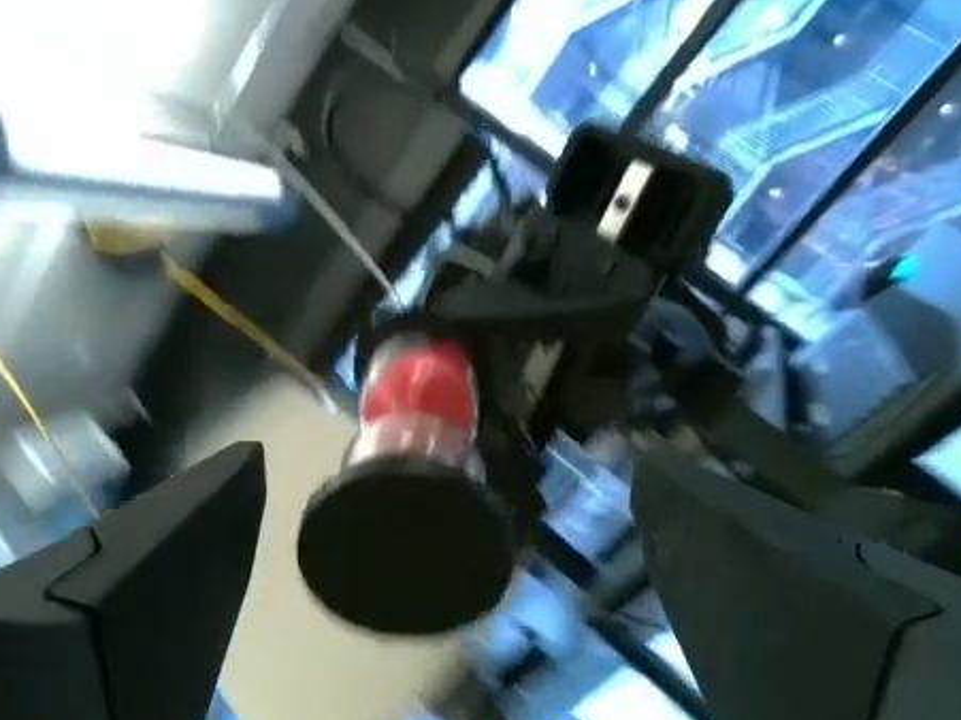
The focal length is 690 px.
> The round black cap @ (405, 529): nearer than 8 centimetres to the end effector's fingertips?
Yes.
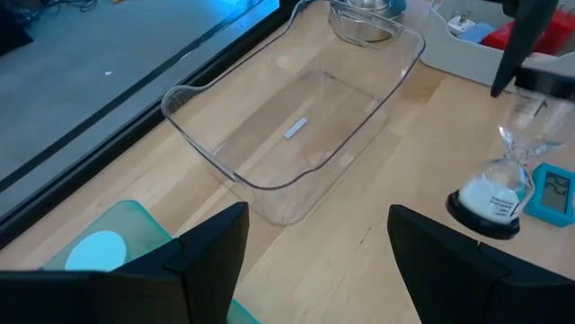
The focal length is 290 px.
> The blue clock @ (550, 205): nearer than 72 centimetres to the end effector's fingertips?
Yes.
